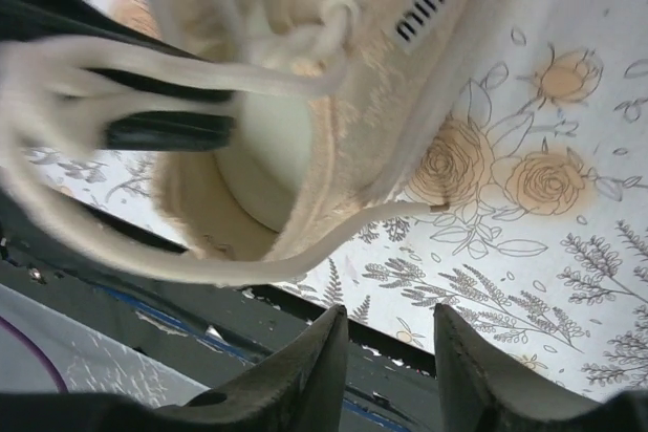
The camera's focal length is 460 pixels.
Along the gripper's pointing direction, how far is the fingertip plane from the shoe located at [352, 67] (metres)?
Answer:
0.02 meters
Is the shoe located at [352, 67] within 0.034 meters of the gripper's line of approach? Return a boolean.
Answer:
false
